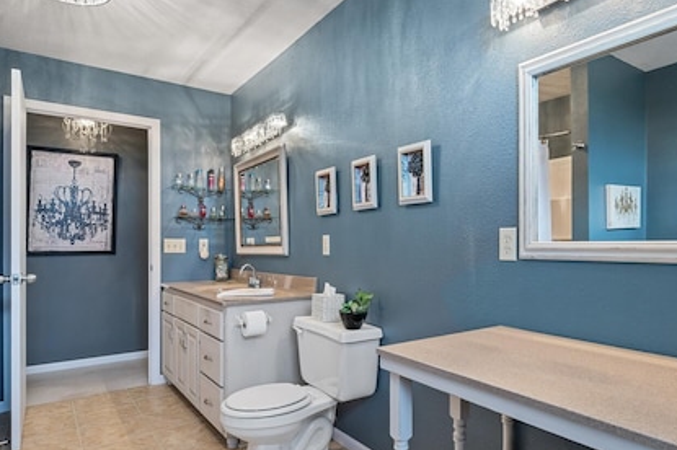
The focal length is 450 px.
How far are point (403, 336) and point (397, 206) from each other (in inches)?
23.5

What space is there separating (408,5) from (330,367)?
167 centimetres

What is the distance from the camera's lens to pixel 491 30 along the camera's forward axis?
5.31ft

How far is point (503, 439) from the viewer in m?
1.45

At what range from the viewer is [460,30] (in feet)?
5.73

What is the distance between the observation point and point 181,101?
390cm

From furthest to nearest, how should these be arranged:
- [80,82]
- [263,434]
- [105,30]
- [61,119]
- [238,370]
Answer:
[61,119] → [80,82] → [105,30] → [238,370] → [263,434]

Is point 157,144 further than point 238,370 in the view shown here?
Yes

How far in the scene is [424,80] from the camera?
1926mm

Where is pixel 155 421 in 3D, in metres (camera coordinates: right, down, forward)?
(-1.11, 1.22, 2.88)

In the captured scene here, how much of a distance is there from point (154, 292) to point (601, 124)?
3.34 m

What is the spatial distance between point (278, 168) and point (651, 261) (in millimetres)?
2400

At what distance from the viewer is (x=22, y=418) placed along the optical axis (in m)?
2.62

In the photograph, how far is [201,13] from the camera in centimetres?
274

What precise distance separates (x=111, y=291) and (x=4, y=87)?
6.25 feet

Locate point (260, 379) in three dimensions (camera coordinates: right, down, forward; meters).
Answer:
(-0.41, 0.84, 2.47)

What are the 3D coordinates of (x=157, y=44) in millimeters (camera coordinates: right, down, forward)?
(-1138, -1145, 3152)

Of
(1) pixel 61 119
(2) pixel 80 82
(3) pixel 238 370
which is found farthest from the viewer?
(1) pixel 61 119

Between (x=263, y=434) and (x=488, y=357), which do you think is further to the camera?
(x=263, y=434)

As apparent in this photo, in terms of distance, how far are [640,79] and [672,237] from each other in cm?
45

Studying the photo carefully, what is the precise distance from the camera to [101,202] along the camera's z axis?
14.4 ft

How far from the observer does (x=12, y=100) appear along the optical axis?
2.62 metres

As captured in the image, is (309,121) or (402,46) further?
(309,121)
